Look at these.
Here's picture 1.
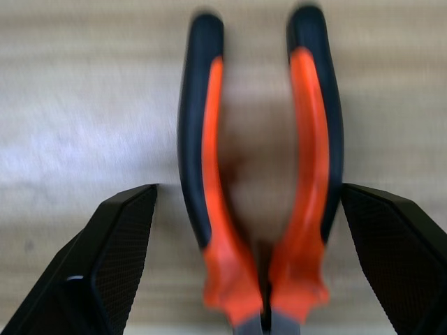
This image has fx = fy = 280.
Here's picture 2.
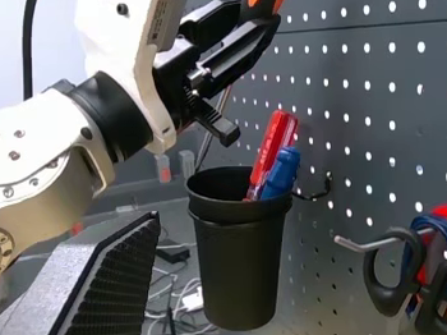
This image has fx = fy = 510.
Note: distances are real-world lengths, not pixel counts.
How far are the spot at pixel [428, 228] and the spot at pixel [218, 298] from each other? 19.3 cm
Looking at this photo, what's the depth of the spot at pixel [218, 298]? 39.4 cm
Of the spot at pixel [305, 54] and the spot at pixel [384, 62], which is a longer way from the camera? the spot at pixel [305, 54]
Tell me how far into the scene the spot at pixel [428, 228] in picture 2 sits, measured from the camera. 25.2 cm
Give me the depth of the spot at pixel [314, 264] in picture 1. 9.0 cm
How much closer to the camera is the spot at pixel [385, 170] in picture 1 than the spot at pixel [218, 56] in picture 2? 22.1 cm
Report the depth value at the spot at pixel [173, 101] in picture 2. 30.6 cm
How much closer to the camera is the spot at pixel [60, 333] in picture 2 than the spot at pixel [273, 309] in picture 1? 2.5 cm
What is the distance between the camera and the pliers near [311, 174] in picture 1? 8.9 cm
